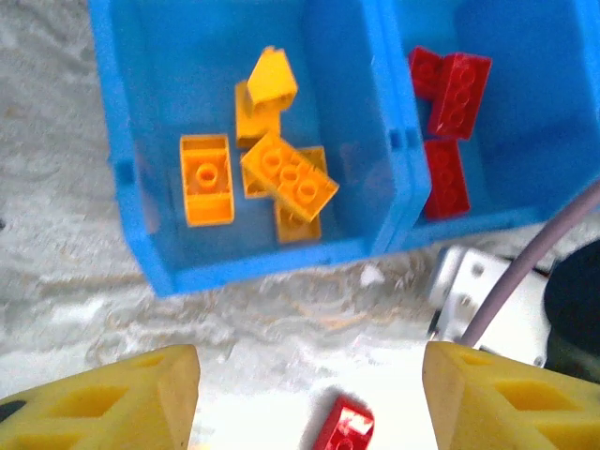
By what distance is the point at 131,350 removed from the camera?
26.9cm

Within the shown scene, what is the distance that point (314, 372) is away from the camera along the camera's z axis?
29.8cm

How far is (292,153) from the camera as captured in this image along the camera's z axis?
26.2 centimetres

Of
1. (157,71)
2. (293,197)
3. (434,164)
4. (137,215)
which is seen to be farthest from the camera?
(434,164)

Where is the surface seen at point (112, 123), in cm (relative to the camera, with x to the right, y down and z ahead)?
(-9.3, -4.9, 17.5)

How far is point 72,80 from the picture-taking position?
10.77 inches

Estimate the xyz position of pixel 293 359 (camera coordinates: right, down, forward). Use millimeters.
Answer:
(-9, 108, 295)

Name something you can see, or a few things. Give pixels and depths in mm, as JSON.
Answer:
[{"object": "blue plastic containers", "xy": [122, 178], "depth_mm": 174}]

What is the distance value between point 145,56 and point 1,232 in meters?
0.163

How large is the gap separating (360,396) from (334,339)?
53 millimetres

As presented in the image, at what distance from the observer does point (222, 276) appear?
0.235 meters

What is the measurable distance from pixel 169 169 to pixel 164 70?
0.258 ft

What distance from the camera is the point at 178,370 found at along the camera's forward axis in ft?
0.264

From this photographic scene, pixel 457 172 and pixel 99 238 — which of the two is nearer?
pixel 99 238

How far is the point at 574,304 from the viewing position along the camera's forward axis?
0.142m

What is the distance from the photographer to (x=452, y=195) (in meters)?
0.310

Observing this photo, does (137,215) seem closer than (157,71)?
Yes

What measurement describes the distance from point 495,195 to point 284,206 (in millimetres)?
200
